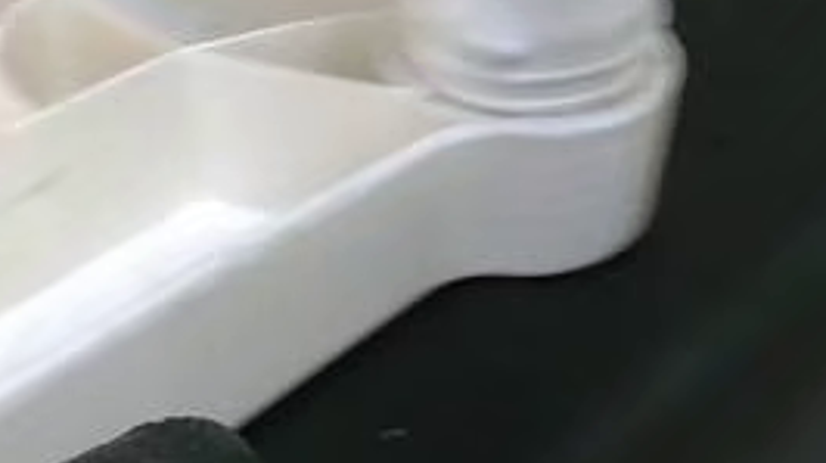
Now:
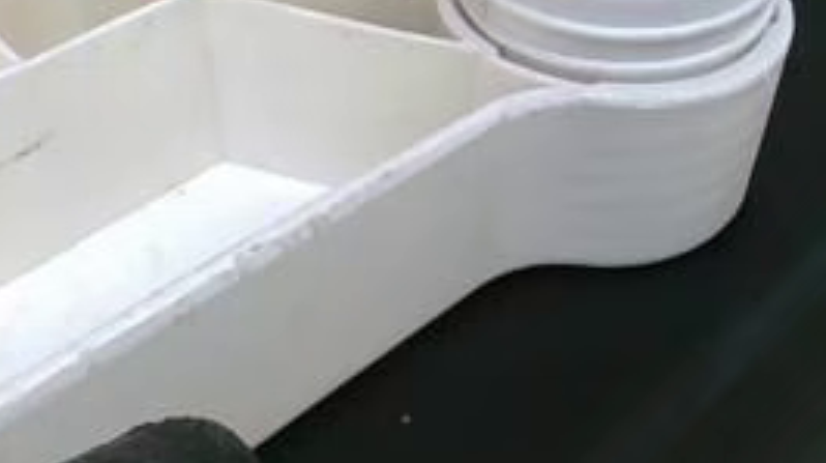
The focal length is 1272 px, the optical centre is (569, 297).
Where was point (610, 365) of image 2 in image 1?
[522, 360]
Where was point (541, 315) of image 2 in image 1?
[466, 316]
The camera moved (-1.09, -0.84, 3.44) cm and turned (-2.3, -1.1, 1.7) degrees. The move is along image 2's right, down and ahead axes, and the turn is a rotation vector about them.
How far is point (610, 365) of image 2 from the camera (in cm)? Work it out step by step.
Match in image 1: (522, 360)
Lens distortion: small
With the camera's turn undone = (522, 360) rotated by (2.3, 1.1, -1.7) degrees = (548, 310)
Shift in x = 548 - 610 = -62 px
Pixels from centre = 548 - 569 = -21 px
Depth = (focal length * move right - pixels from centre * move ahead) / shift = (1272 * (-1.09) - (-21) * 3.44) / (-62) = (-1386.48 - (-72.24)) / (-62) = -1314.24 / (-62) = 21.2 cm
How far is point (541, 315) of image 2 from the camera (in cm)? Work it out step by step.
Match in image 1: (466, 316)
Lens distortion: small
With the camera's turn undone = (466, 316) rotated by (2.3, 1.1, -1.7) degrees = (490, 268)
Shift in x = 490 - 541 = -51 px
Pixels from centre = 490 - 569 = -79 px
Depth = (focal length * move right - pixels from centre * move ahead) / shift = (1272 * (-1.09) - (-79) * 3.44) / (-51) = (-1386.48 - (-271.76)) / (-51) = -1114.72 / (-51) = 21.9 cm
